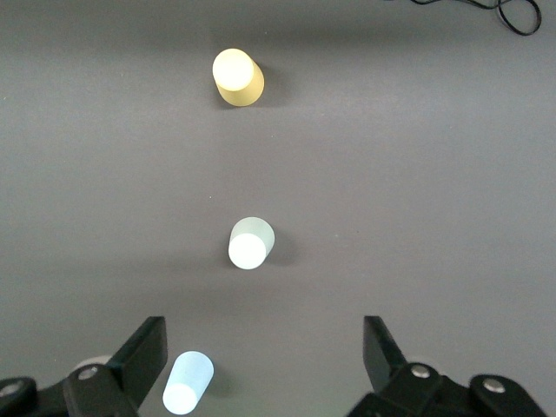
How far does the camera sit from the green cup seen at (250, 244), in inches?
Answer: 19.9 in
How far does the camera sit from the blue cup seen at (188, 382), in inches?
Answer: 21.7 in
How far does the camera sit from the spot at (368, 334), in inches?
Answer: 5.4 in
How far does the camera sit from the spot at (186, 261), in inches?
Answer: 23.5 in
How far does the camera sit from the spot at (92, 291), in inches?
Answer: 24.0 in
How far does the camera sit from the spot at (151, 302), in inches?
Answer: 24.1 in
